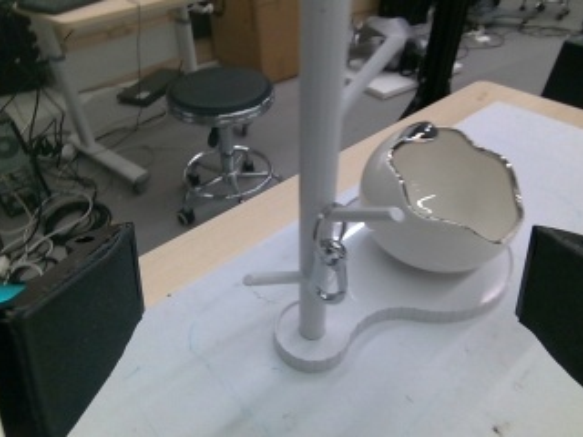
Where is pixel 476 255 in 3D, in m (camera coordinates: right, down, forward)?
(0.140, 0.028, 0.299)

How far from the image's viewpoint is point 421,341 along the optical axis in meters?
0.311

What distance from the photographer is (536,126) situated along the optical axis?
0.576m

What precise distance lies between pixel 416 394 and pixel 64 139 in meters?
1.769

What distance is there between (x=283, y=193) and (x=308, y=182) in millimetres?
274

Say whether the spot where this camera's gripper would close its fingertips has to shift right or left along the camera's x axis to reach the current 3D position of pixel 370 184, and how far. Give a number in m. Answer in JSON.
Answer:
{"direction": "right", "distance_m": 0.055}

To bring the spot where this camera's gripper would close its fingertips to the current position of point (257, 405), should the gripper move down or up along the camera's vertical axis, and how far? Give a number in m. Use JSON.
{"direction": "down", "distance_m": 0.122}

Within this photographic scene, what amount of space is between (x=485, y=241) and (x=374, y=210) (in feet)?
0.486

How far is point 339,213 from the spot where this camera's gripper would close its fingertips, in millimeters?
93

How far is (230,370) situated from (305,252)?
119mm

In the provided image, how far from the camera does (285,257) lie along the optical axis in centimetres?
37.6

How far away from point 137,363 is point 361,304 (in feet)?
0.586

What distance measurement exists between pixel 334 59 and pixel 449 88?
145.0 centimetres

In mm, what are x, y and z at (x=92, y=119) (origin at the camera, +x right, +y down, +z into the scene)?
(-989, -492, 1947)

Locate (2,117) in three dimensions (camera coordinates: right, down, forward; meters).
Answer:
(-0.912, -0.320, 1.236)

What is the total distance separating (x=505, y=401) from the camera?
0.902ft

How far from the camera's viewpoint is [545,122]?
0.586 meters

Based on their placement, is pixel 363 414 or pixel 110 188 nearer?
pixel 363 414

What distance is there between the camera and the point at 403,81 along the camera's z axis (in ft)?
7.434

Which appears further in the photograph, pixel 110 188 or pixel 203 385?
pixel 110 188

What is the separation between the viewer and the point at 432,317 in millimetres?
322

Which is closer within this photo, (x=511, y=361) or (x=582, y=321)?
(x=582, y=321)

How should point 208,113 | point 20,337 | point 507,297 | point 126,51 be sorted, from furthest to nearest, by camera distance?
point 126,51
point 208,113
point 507,297
point 20,337

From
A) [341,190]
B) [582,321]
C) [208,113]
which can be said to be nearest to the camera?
[582,321]

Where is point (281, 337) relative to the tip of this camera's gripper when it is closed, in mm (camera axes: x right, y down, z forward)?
(-17, 82, 183)

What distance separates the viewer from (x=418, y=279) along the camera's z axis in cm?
34.1

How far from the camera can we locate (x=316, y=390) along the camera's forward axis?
0.920ft
